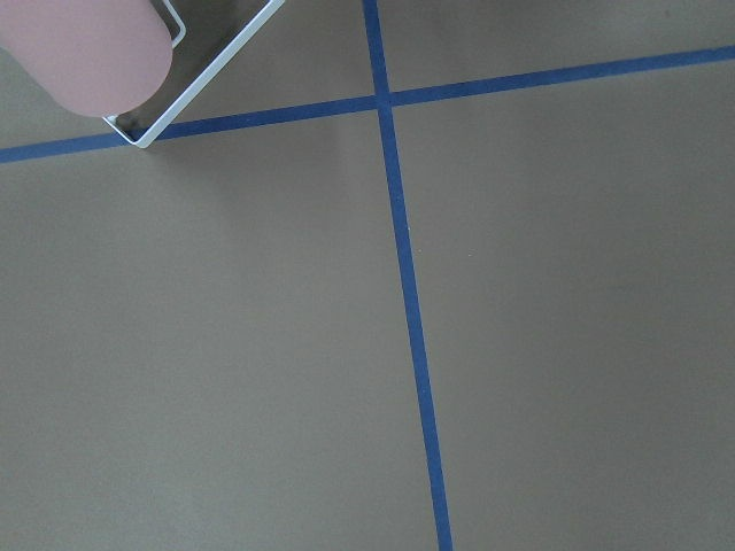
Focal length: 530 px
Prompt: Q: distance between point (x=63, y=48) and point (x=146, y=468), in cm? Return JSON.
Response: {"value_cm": 28}

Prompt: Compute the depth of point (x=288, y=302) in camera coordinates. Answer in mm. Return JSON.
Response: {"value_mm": 376}

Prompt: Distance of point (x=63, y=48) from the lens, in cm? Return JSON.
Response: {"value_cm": 26}

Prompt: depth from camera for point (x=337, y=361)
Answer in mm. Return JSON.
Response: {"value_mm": 378}

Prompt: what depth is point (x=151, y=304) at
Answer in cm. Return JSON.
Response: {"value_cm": 38}

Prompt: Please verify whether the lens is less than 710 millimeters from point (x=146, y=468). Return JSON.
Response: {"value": true}

